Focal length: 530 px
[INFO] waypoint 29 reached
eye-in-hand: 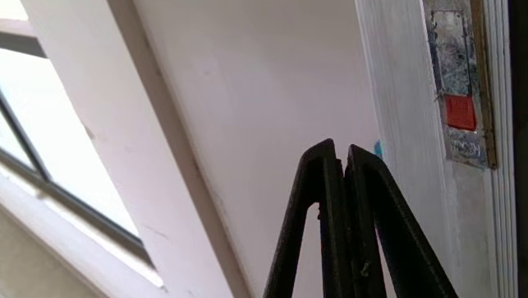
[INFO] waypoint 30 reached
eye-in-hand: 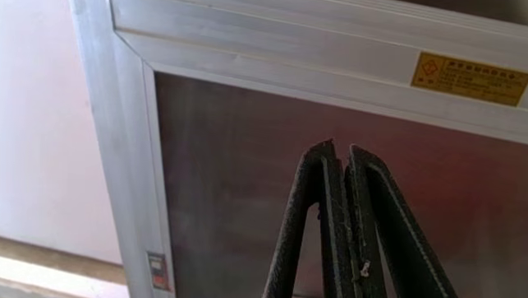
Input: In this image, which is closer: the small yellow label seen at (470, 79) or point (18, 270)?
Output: The small yellow label seen at (470, 79)
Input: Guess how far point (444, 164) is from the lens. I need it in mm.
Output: 461 millimeters
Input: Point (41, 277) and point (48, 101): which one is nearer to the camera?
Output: Point (48, 101)
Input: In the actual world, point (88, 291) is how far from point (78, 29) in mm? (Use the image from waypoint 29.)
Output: 1679 millimeters
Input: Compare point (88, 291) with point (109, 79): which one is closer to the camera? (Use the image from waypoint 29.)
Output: Point (109, 79)
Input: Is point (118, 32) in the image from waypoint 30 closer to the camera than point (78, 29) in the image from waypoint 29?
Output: Yes
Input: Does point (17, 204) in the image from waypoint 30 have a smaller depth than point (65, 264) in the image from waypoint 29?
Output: Yes
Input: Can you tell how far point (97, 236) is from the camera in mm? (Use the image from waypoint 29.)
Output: 1809 millimeters
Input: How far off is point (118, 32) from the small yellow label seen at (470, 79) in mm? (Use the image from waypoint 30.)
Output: 290 millimeters
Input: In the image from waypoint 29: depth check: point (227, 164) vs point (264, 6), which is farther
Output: Point (227, 164)
